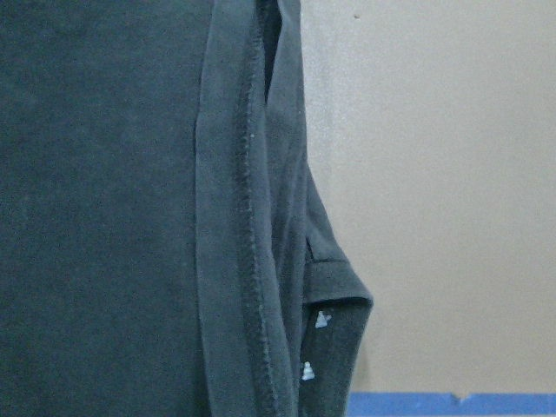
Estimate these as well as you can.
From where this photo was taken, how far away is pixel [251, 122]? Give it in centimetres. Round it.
Looks like 16 centimetres.
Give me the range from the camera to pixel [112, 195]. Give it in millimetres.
Estimated at 150 millimetres.
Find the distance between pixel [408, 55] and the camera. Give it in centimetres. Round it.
Close to 21 centimetres.
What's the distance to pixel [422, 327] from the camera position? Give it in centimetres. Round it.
Roughly 19 centimetres.
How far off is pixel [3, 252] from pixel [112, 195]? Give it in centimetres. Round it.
It comes to 4 centimetres.
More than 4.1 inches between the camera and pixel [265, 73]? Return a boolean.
true
